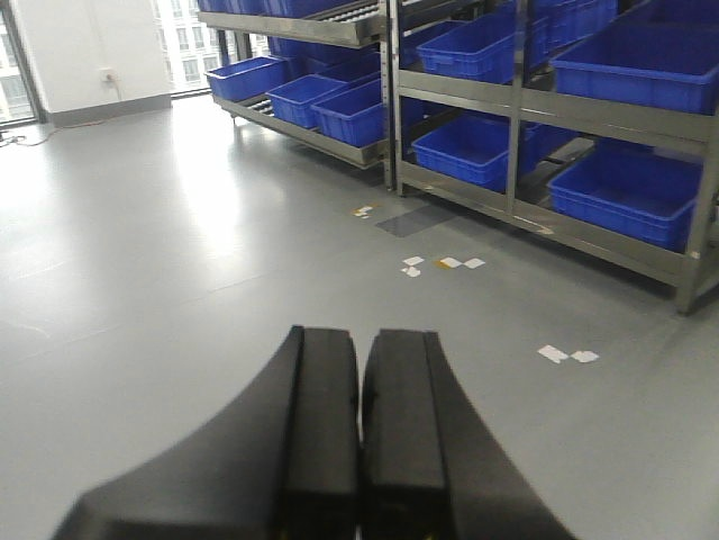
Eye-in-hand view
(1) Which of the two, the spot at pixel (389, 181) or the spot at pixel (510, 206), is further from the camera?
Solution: The spot at pixel (389, 181)
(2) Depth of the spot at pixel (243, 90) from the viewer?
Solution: 3.55 metres
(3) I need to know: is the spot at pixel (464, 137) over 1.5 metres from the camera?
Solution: Yes
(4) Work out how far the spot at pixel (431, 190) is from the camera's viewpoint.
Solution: 2.30 metres
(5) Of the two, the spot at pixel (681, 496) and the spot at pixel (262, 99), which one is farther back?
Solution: The spot at pixel (262, 99)
